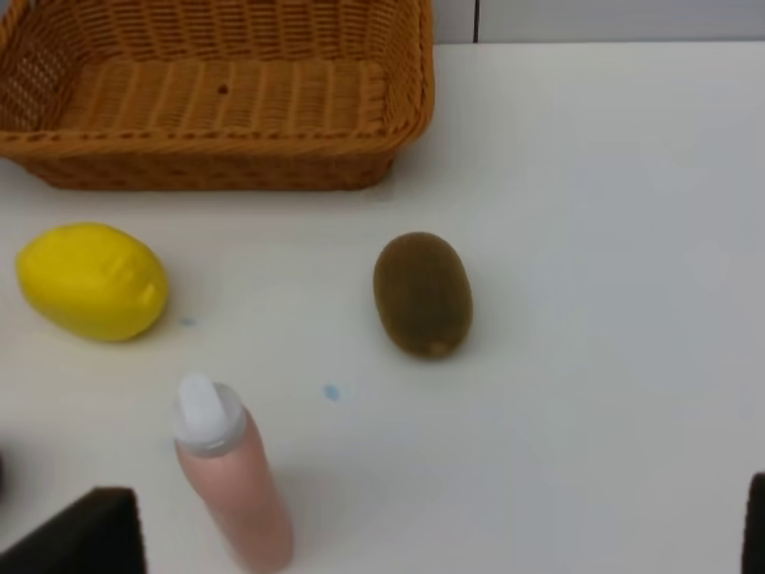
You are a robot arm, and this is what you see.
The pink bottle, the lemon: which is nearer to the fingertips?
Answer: pink bottle
